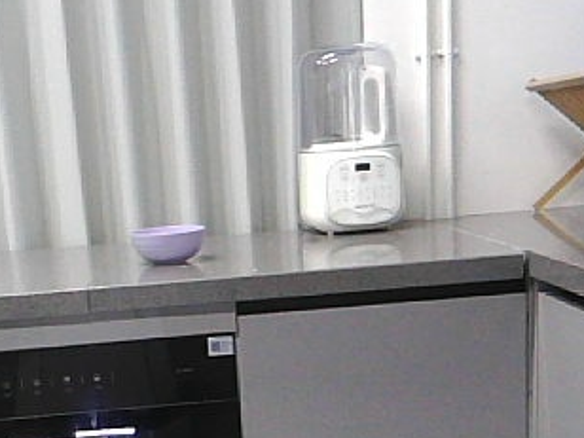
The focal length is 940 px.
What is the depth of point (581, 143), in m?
2.06
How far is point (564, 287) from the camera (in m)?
1.34
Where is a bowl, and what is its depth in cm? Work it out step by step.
Pixel: (162, 243)
Edge pixels: (133, 243), (200, 243)
Size in pixels = 200 − 133 = 67 px
Physical size ≈ 11.4 cm
Depth = focal length × physical size / size in pixels = 940 × 11.4 / 67 = 159.9 cm
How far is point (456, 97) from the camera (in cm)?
201.8
